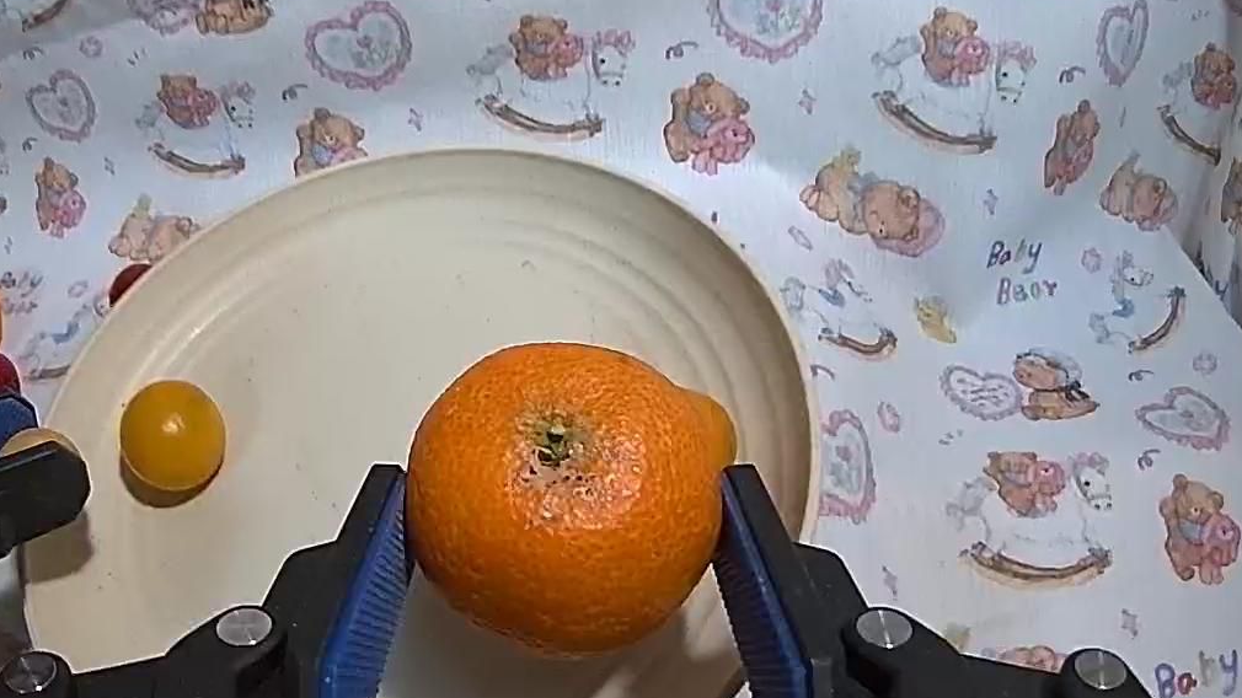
**how far away is the yellow cherry tomato from the camera in this shot
(in centimeters) Roughly is fine. Say it as you would aloud.**
seventeen centimetres

**how wide the large orange is (centimeters)? Roughly is fine. Say it as you would aloud.**
five centimetres

**I need the actual distance from the cream plate @ [343, 295] to the yellow cherry tomato @ [174, 436], not the on-screen one. (in centimeters) Roughly is fine. Say it as you would aloud.**
seven centimetres

